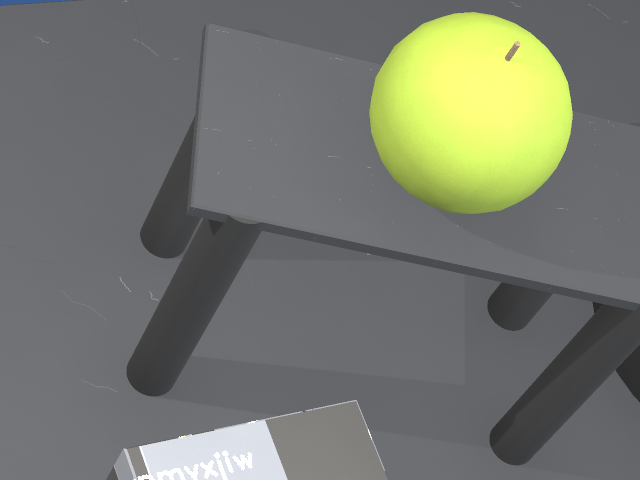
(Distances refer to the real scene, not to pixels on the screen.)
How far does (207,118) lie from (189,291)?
0.079 meters

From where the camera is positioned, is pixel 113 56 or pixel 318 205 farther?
pixel 113 56

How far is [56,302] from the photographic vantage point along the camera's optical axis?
0.931 metres

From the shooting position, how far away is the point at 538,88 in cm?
78.4

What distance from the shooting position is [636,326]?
0.854 metres

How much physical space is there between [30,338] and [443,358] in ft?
0.690

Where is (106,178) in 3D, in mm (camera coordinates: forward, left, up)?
(977, 106, 31)

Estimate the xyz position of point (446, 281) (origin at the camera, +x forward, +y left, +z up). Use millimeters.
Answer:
(1013, -65, -21)

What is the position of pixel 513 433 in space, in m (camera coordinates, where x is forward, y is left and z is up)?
(0.948, -0.094, -0.094)

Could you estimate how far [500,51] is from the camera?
78.4 centimetres

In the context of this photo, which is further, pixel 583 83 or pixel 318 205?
pixel 583 83

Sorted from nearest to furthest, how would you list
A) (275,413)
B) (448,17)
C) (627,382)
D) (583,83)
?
(448,17)
(275,413)
(627,382)
(583,83)

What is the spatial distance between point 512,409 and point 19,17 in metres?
0.323

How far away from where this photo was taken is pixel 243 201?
0.801 metres

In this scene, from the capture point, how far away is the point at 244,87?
0.833 metres

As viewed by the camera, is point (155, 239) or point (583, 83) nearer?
point (155, 239)

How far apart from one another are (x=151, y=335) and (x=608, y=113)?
0.349 meters

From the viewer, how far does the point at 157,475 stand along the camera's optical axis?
0.713 m

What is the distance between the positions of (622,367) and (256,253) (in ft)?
0.654

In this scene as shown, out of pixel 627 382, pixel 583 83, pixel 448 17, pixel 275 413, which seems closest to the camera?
pixel 448 17

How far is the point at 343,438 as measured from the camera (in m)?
0.747

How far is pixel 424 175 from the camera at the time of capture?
2.589ft

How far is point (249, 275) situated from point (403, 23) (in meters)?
0.203
